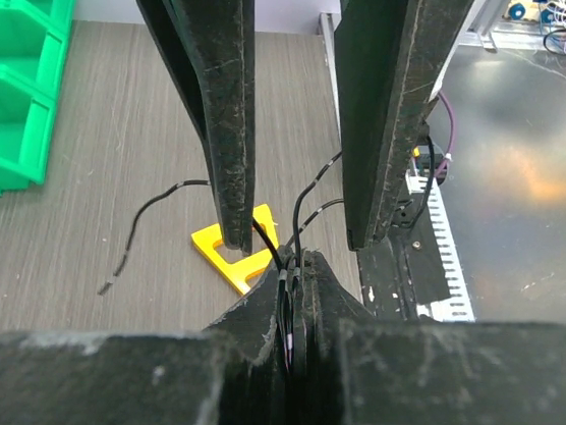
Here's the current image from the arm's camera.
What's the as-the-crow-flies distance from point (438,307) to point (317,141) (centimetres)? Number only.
27.1

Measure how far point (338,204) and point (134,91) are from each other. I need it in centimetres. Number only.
32.7

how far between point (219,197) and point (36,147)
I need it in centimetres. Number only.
50.5

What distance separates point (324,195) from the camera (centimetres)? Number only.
57.1

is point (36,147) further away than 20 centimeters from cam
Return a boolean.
True

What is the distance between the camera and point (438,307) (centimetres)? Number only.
50.3

